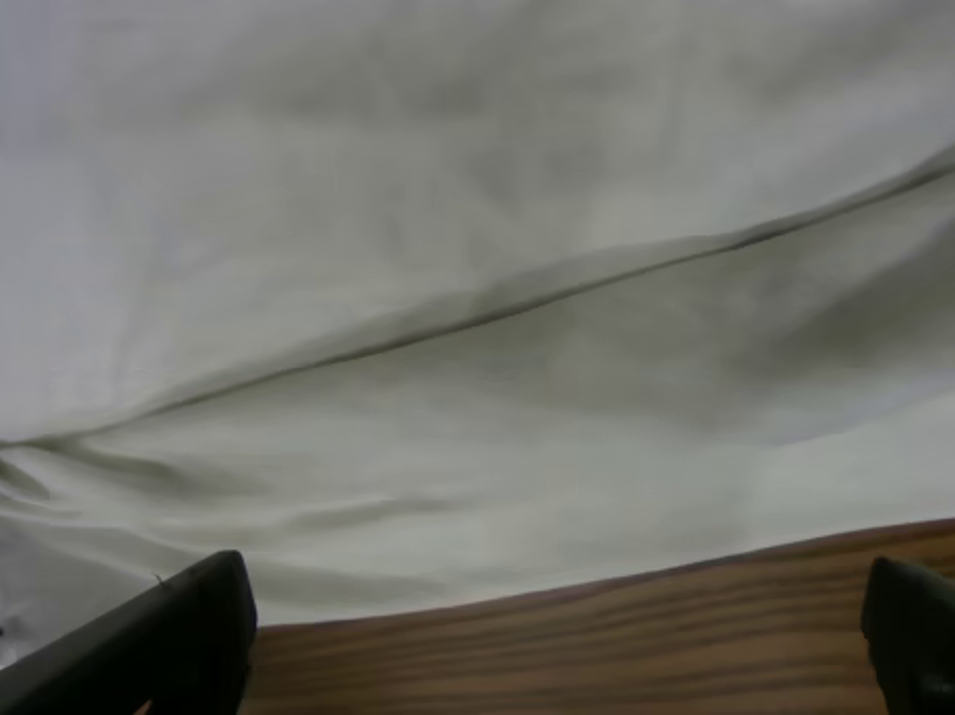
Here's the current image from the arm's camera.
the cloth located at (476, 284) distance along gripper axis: 8.8 centimetres
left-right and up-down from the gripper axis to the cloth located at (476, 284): Left 2.5 centimetres, up 1.4 centimetres
